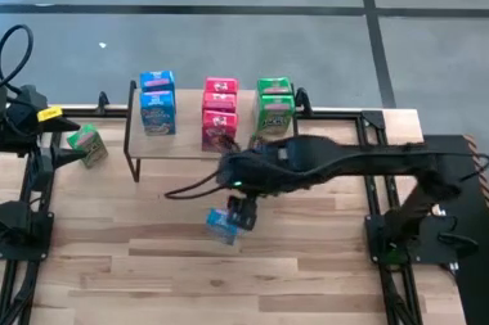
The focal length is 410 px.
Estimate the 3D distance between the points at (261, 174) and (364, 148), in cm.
16.3
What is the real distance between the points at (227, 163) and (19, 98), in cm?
32.9
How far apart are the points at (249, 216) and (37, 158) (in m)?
0.38
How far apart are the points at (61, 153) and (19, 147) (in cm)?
6.1
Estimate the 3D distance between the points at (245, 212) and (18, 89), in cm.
43.2
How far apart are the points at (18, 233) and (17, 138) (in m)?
0.38
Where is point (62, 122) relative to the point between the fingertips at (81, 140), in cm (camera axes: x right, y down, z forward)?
-2.9, -3.0, -1.3
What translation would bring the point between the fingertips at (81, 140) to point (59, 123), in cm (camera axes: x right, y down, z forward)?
-3.4, -2.8, -1.2
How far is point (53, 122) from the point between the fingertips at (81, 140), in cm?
5.5
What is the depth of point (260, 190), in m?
0.72
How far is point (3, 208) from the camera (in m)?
0.89
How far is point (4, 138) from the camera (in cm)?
60.5
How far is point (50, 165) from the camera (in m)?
0.61
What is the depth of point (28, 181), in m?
0.62
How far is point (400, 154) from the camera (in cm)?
63.0
